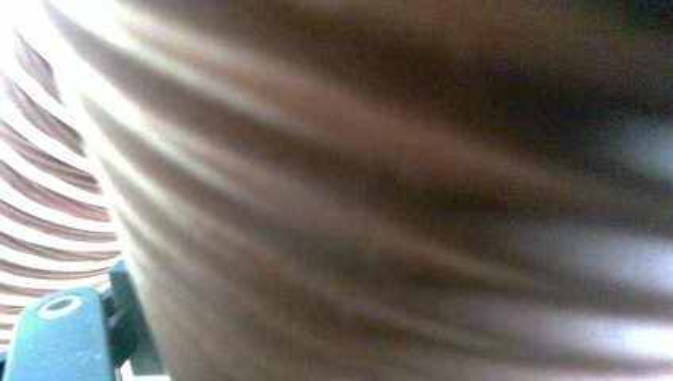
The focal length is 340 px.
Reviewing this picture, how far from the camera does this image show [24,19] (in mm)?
105

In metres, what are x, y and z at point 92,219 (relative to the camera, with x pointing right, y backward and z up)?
(-0.100, -0.140, -0.012)

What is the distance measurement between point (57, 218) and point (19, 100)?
4.6cm

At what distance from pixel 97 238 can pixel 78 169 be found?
0.037 m

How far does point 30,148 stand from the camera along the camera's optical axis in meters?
0.120

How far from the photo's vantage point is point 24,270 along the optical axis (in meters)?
0.146

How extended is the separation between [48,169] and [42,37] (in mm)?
45

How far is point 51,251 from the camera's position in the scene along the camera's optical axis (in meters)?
0.144

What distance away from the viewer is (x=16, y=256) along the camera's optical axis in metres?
0.141

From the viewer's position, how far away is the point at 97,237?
0.484 feet

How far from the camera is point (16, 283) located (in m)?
0.149

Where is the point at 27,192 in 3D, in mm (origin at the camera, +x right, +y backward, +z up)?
(-115, -127, -1)

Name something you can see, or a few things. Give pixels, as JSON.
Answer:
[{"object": "cup wall", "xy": [397, 197]}]

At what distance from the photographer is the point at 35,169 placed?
0.405 ft
